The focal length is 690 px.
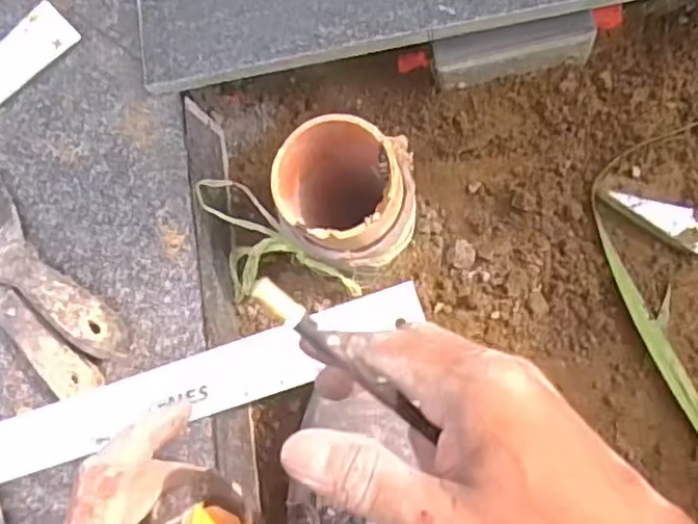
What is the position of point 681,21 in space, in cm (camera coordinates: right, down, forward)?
(26.2, -18.9, 55.0)

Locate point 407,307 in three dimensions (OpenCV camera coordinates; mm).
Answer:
(37, 29, 440)

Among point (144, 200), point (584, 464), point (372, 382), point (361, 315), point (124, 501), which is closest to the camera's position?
point (584, 464)

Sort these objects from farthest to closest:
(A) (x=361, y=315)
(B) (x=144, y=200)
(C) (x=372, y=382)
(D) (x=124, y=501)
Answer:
1. (B) (x=144, y=200)
2. (A) (x=361, y=315)
3. (D) (x=124, y=501)
4. (C) (x=372, y=382)

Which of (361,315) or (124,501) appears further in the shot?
(361,315)

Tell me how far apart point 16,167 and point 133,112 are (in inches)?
4.03

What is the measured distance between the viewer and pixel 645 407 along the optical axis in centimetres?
51.2

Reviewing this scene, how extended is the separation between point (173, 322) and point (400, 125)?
0.243 meters

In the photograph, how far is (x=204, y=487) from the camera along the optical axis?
0.977 ft

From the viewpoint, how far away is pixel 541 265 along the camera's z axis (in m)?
0.527

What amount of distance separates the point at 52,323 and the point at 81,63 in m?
0.199

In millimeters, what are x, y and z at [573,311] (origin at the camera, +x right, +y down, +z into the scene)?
(170, 37, 527)

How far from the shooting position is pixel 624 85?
1.779ft

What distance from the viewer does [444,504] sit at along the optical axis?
215 mm

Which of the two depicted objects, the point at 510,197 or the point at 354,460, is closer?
the point at 354,460

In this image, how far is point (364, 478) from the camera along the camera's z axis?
8.91 inches

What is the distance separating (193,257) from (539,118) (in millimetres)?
290

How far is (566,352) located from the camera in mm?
526

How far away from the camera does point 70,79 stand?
20.64 inches

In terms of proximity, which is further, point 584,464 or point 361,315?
point 361,315

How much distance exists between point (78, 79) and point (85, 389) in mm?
231

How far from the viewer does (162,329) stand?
1.606 feet

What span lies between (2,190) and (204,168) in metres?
0.149
